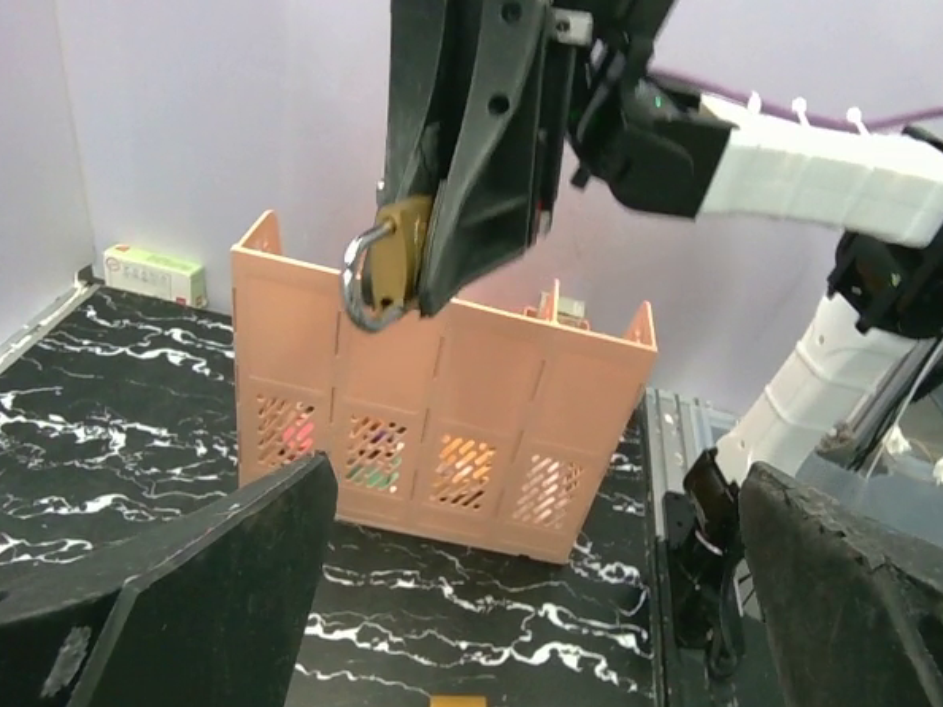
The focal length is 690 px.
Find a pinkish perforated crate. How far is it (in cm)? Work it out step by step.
Position in the image: (462, 409)
Edge pixels: (235, 348), (618, 441)
Size in pixels = sqrt((618 - 235)^2 + (441 - 348)^2) = 394 px
Real size: about 32.5 cm
Distance from the camera = focal length * real size / size in pixels = 690 * 32.5 / 394 = 56.9 cm
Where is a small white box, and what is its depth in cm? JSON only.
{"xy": [150, 274], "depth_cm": 85.2}
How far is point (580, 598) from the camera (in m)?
0.670
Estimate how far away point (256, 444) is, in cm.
61.6
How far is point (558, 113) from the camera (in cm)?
27.7
